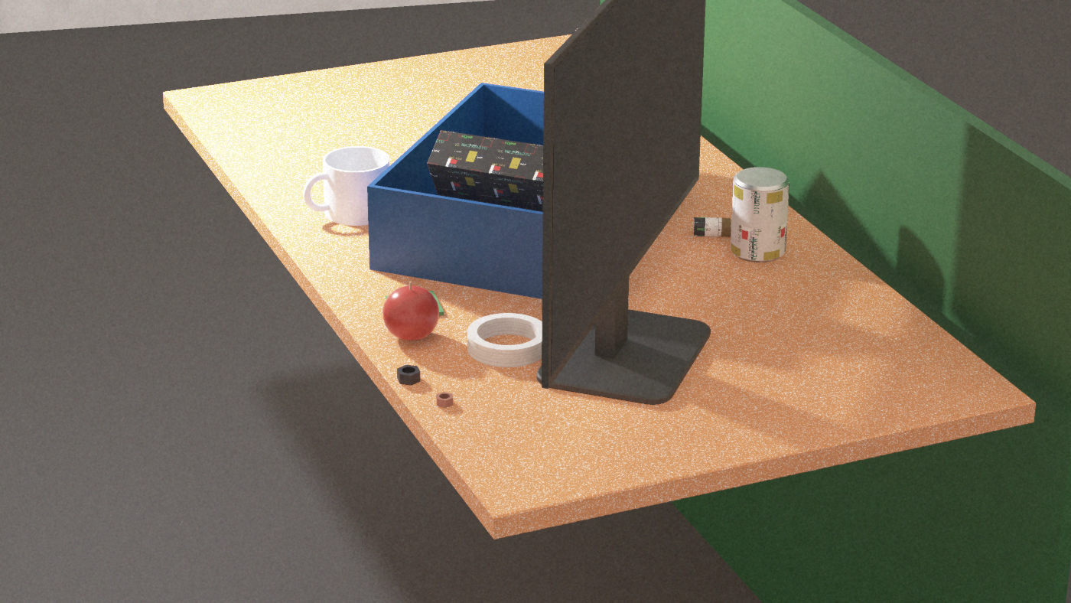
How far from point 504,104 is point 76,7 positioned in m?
2.923

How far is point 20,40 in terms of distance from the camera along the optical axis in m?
6.136

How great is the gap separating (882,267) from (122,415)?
1.638 metres

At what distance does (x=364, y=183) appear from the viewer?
3.354 metres

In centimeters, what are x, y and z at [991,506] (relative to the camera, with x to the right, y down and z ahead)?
(58.8, 26.4, 317.6)

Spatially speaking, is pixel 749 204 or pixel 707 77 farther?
pixel 707 77

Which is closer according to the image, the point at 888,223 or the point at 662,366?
the point at 662,366

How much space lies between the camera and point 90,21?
6.220 m

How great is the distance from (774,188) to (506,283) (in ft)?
1.233

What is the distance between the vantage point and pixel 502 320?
10.098 feet

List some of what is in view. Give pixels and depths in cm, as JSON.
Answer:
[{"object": "mug", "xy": [347, 183], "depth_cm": 335.2}]

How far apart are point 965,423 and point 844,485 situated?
655mm

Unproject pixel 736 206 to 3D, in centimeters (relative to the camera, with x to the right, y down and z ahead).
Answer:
(26.6, -12.6, 326.3)

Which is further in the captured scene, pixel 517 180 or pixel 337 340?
pixel 337 340

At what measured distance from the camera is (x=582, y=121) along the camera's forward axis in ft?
8.826

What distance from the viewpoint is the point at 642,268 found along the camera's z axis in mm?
3263

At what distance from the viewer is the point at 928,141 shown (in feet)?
10.395

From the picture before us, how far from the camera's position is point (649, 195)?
3.011 meters
